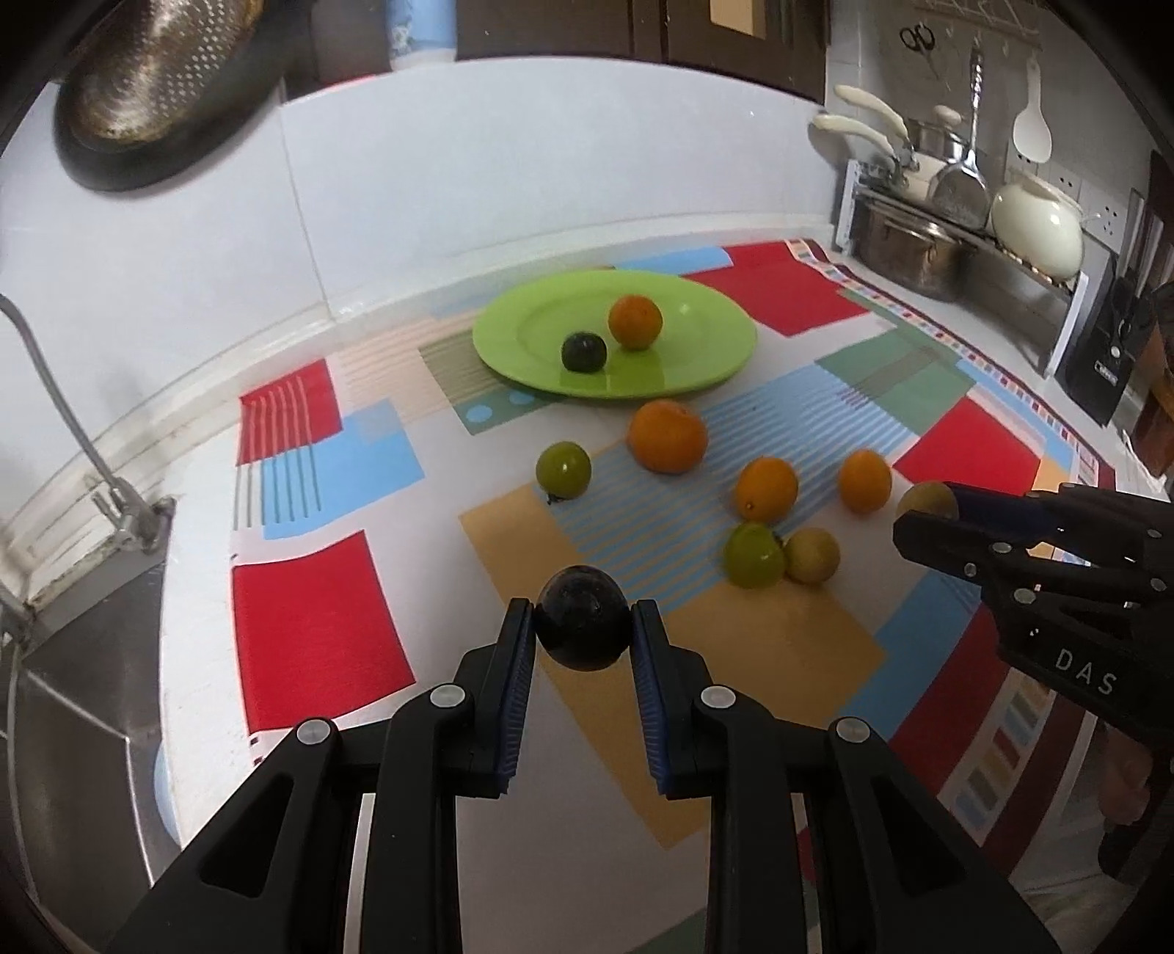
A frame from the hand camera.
(1) i want the patterned cloth at 316,632 where the dark plum at 582,618 is. how far left/right, up/down and forward/back in camera terms?
(a) left by 12.2 centimetres; up by 3.3 centimetres; back by 7.1 centimetres (b) left by 12.2 centimetres; down by 3.3 centimetres; back by 7.1 centimetres (c) right by 12.2 centimetres; down by 3.3 centimetres; back by 7.1 centimetres (d) right by 12.2 centimetres; up by 3.3 centimetres; back by 7.1 centimetres
Solution: d
(2) Is the 1 centimetre opening of the gripper wide enough for the dark plum?
(a) Yes (b) No
Solution: b
